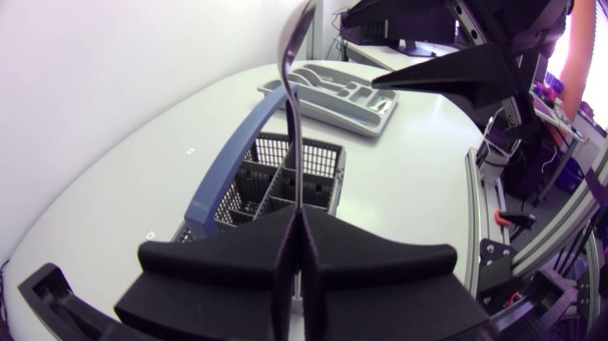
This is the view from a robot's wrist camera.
the grey drawer organizer near (332, 101) camera depth ... 60 cm
closest to lens, the point at (367, 47) or the point at (133, 22) ... the point at (133, 22)
the point at (130, 207) depth from viewpoint ... 36 cm
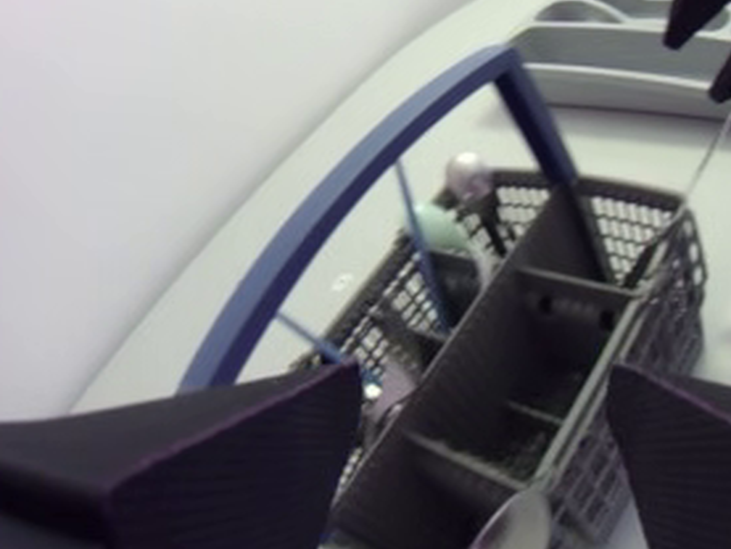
the blue handle near (357, 170) camera depth ... 21 cm
closest to lens, the spoon near (508, 547) or the point at (552, 167) ... the spoon near (508, 547)
the point at (573, 188) depth from viewpoint ... 30 cm
